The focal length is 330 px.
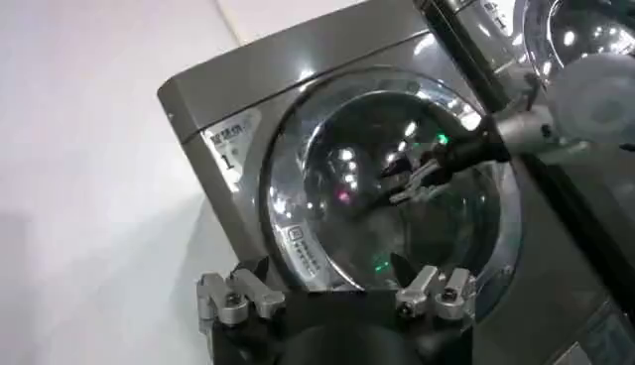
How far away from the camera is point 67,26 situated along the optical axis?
4.392ft

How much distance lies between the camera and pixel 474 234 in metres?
0.683

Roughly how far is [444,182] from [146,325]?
1078 millimetres

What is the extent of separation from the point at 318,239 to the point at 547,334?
0.503 meters

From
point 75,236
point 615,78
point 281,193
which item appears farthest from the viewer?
point 75,236

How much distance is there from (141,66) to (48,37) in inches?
14.68

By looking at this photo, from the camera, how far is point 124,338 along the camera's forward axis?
3.460 feet

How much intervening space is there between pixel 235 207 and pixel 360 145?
289mm

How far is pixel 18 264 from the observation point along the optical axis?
107.0 cm

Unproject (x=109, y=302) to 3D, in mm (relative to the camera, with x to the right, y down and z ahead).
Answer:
(-683, 396, 1078)

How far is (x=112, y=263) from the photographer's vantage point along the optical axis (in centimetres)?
111.2

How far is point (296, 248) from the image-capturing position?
0.567m

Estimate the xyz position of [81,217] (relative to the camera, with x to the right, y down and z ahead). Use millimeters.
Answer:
(-817, 122, 1136)

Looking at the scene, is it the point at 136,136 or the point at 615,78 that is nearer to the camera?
the point at 615,78

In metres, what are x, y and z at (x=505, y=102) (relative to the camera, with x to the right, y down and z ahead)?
(0.478, -0.202, 0.817)

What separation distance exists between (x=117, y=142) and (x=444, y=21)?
1.183m

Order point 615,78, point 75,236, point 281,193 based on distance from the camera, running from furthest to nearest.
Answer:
point 75,236 → point 281,193 → point 615,78

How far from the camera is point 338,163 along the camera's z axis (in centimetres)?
67.7

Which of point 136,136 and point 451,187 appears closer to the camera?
point 451,187

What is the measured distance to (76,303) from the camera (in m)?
1.063

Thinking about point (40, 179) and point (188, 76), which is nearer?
point (188, 76)

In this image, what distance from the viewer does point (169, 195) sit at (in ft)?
3.974

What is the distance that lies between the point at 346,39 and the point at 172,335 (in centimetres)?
105.3
